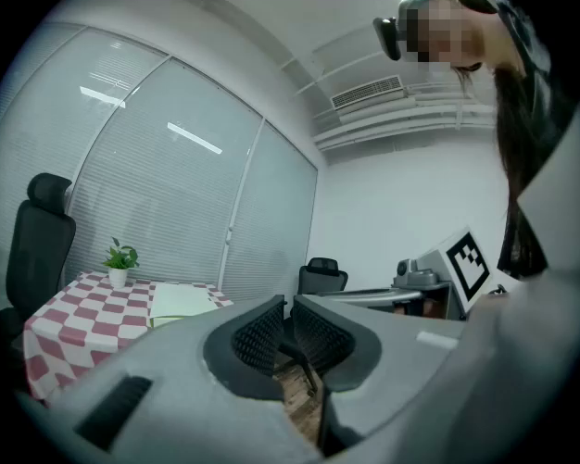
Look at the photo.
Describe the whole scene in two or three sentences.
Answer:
A gripper with dark, textured jaws is in the foreground of an office-like room with glass partitions and closed blinds. On the left, a table with a patterned cloth holds a potted plant and some pale green, flat items, with a black office chair beside it. A person with long dark hair wearing a headset leans in from the right, near a board with a black-and-white marker.
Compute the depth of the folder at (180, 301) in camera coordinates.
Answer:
44 cm
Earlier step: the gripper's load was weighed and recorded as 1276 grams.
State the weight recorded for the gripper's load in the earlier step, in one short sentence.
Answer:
The recorded weight was 1276 grams.
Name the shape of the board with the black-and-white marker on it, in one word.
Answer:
Square
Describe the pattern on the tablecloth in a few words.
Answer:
Red and white checks
